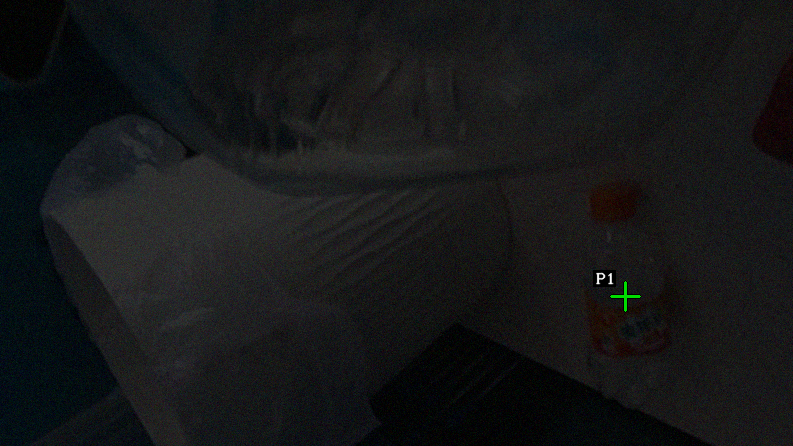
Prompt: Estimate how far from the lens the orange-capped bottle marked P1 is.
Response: approx. 43.8 cm

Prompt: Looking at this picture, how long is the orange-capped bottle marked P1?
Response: approx. 15.7 cm

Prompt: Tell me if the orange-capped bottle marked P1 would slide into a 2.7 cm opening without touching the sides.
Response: no

